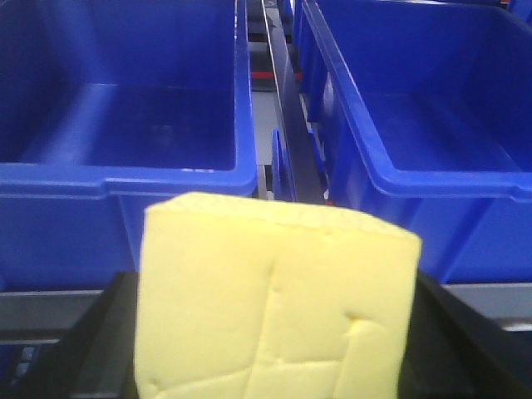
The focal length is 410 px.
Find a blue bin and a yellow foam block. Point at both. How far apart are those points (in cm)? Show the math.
Blue bin: at (126, 96), depth ≈ 70.4 cm
Yellow foam block: at (270, 299), depth ≈ 8.1 cm
Offset in the image plane ≈ 29.5 cm
Depth offset = 70.4 − 8.1 = 62.3 cm
Straight-line distance = √(offset in the image plane² + depth offset²) = √(29.5² + 62.3²) = 68.9 cm
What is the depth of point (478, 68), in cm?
72.8
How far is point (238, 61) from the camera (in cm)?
46.5
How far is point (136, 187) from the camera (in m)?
0.299
